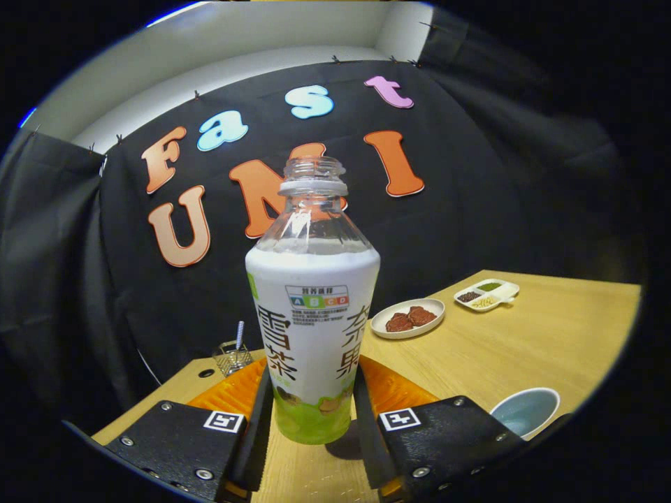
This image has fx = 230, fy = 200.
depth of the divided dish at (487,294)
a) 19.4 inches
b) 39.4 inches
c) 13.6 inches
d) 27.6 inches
a) 19.4 inches
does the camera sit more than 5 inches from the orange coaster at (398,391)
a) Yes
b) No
b) No
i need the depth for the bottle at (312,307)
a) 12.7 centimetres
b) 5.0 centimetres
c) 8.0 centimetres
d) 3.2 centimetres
c) 8.0 centimetres
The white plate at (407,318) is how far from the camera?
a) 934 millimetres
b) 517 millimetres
b) 517 millimetres
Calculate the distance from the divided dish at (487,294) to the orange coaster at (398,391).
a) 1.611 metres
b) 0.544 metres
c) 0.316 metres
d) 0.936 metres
b) 0.544 metres
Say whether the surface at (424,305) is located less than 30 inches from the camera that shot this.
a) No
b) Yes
b) Yes
